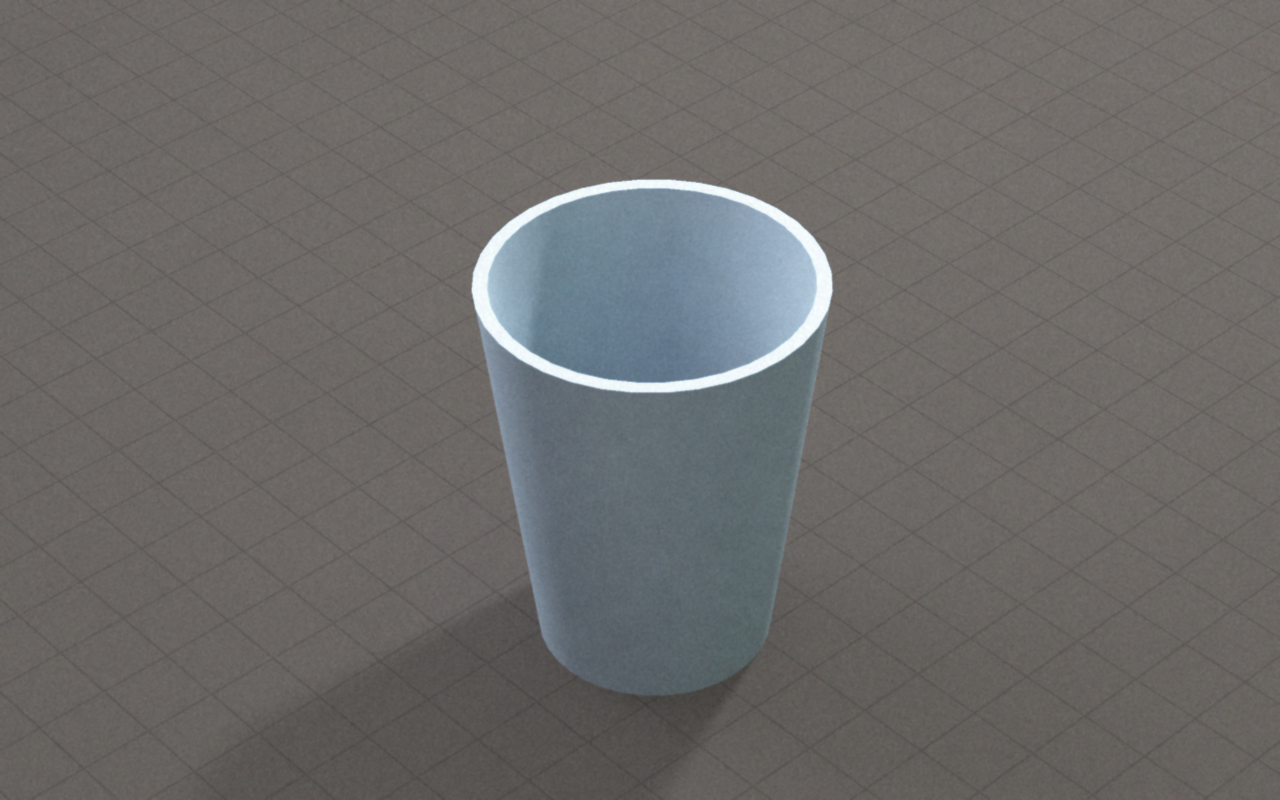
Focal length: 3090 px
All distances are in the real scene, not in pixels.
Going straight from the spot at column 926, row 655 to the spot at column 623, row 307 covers 4 inches.
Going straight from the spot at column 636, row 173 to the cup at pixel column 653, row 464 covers 9 inches.
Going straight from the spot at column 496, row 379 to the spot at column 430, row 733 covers 3 inches.
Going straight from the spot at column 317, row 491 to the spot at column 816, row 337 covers 6 inches.
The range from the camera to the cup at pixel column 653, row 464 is 24 inches.
